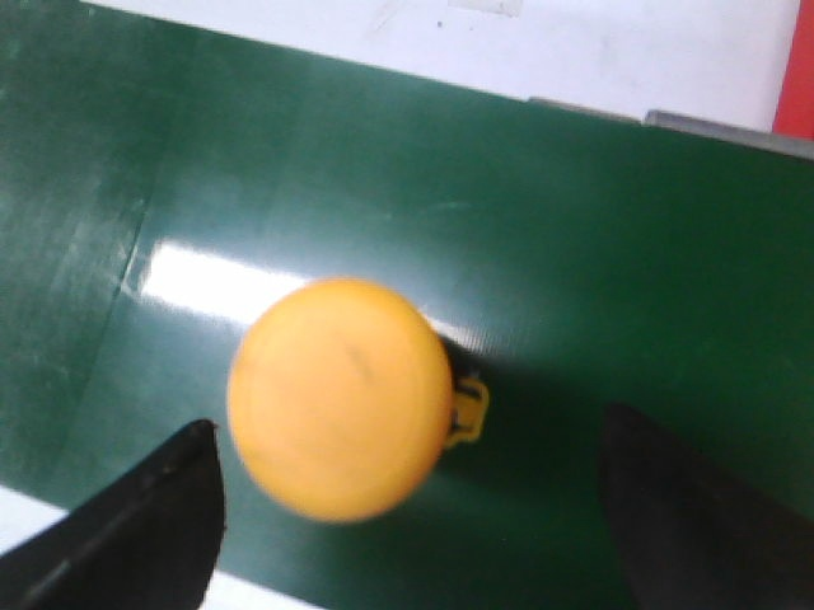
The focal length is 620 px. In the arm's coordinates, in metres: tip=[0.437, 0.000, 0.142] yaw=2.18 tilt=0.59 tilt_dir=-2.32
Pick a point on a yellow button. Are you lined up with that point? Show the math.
Yellow button: pixel (340, 381)
Spot straight below the gripper: (414, 460)
Offset right in the image ≈ -0.010 m
Offset up in the image ≈ 0.014 m
Image right, in the arm's axes = (cos(yaw), sin(yaw)) = (cos(2.18), sin(2.18)) = (-0.572, 0.820)
Image up, in the arm's axes = (-sin(yaw), cos(yaw)) = (-0.820, -0.572)
Move = offset right × image right + offset up × image up = -0.010 × (-0.572, 0.820) + 0.014 × (-0.820, -0.572) = (-0.006, -0.016) m
Target = tip + move = (0.437, 0.000) + (-0.006, -0.016) = (0.431, -0.016) m
Length of the move = √((-0.006)² + (-0.016)²) = 0.017 m
Lined up (within 0.02 m)? 0.017 < 0.02, so yes
